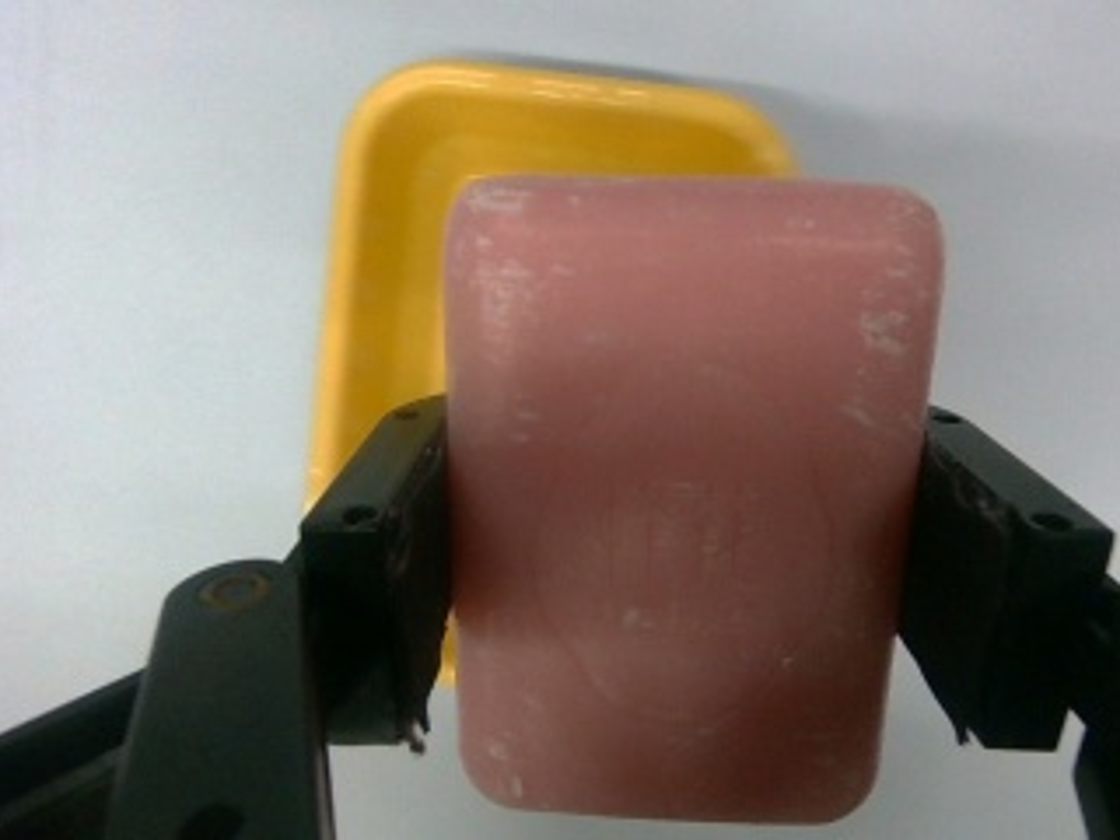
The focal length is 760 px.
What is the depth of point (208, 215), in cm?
19.3
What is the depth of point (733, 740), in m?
0.078
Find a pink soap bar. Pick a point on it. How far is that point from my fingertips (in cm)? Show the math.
Where the fingertips would meet: pixel (650, 463), depth ≈ 11.2 cm
Pink soap bar: pixel (691, 316), depth ≈ 6.7 cm
Forward = object depth - fingertip depth = 6.7 - 11.2 = -4.5 cm
Right of the fingertips ≈ 0.0 cm
Down from the fingertips ≈ -1.6 cm
Straight-line distance = √(forward² + right² + down²) = √((-4.5)² + 0.0² + (-1.6)²) = 4.8 cm
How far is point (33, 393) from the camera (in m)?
0.202
